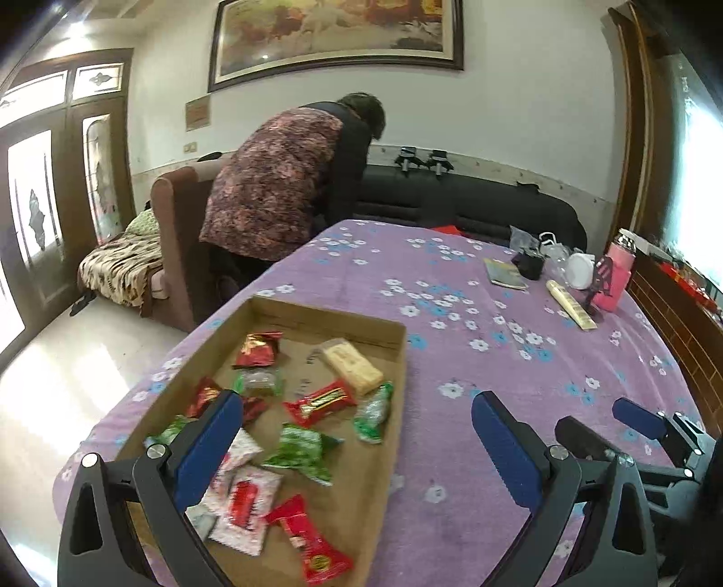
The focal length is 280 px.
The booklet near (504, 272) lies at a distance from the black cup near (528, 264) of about 7cm.
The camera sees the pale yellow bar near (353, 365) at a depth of 29cm.
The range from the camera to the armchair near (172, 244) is 106cm.
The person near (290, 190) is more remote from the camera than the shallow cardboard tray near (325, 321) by 42cm.
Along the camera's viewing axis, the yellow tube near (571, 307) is 41cm out.
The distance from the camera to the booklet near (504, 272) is 53cm.
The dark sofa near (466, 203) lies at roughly 133cm from the camera.
